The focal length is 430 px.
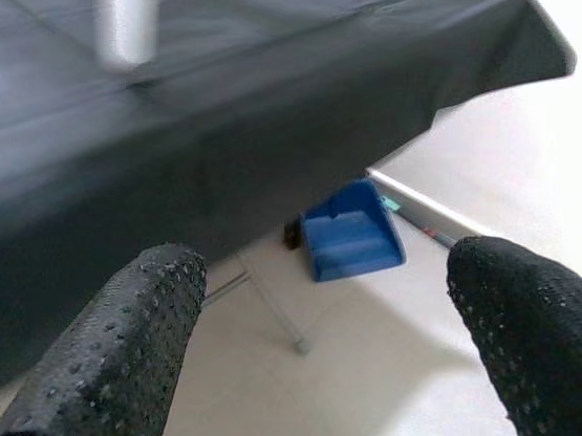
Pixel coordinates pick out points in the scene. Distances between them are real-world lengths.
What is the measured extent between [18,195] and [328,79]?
20.8 cm

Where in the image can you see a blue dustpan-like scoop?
(352, 243)

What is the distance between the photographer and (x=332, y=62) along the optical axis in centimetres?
30.9

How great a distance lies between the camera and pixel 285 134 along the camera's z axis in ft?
0.961

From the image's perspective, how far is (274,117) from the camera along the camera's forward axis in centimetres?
28.3

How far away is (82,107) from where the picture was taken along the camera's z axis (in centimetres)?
25.5

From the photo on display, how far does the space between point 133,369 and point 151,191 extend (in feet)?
0.630

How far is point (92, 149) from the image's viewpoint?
22.5 centimetres

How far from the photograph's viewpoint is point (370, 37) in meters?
0.348

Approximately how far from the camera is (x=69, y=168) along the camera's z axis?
0.219m

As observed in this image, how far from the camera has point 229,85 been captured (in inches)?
10.93

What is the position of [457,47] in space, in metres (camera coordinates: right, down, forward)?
(0.160, -0.163, 0.406)

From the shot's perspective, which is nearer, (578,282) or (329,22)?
(578,282)

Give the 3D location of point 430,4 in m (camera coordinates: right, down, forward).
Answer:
(0.142, -0.218, 0.432)

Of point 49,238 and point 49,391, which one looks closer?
point 49,391

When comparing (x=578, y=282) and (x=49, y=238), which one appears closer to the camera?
(x=578, y=282)

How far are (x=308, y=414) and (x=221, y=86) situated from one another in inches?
29.53

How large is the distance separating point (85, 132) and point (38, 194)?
0.044 m
